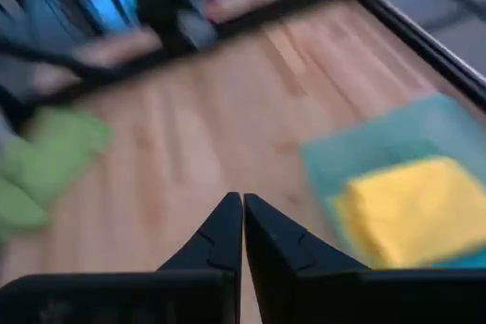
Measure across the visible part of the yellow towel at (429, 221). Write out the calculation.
Actual span: about 10.8 cm
Endpoints: (411, 163), (441, 259)
Apparent span = sqrt((441 - 411)^2 + (259 - 163)^2) = 101 px
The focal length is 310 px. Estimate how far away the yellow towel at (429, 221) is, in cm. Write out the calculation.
Depth = focal length * actual span / apparent span = 310 * 10.8 / 101 = 33.1 cm
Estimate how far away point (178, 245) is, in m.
0.411
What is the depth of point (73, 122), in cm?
60.0
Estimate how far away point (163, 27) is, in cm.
57.9
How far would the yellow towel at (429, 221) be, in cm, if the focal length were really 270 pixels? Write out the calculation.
Depth = focal length * actual span / apparent span = 270 * 10.8 / 101 = 28.9 cm
